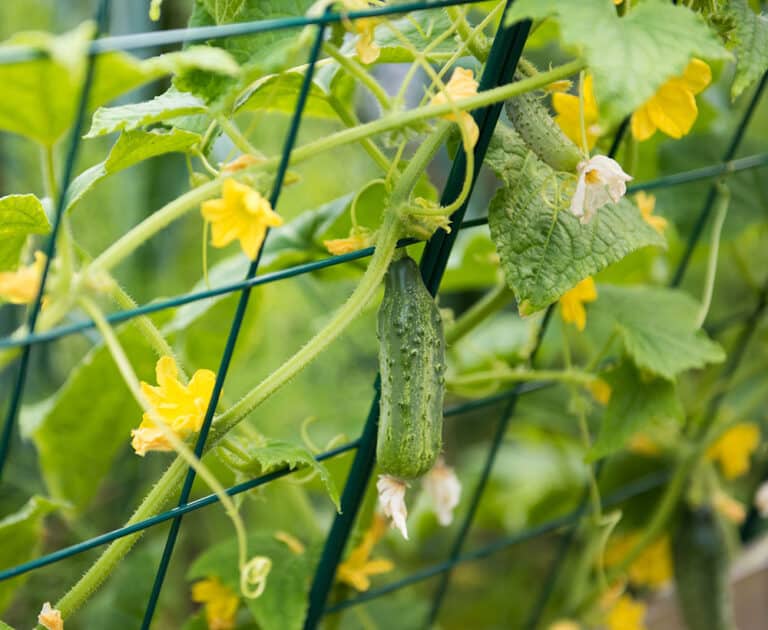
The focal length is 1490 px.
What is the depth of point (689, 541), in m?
1.073
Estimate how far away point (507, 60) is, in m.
0.685
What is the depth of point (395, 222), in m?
0.685
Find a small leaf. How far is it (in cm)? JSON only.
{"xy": [658, 328], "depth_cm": 83.4}
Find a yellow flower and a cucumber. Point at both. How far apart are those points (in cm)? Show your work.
Yellow flower: pixel (172, 406), depth ≈ 66.8 cm
Cucumber: pixel (410, 374), depth ≈ 67.8 cm
Offset in the image plane ≈ 10.8 cm
Depth offset = 67.8 − 66.8 = 1.0 cm
Straight-line distance = √(offset in the image plane² + depth offset²) = √(10.8² + 1.0²) = 10.8 cm
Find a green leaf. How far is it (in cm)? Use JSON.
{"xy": [552, 228], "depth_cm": 71.6}
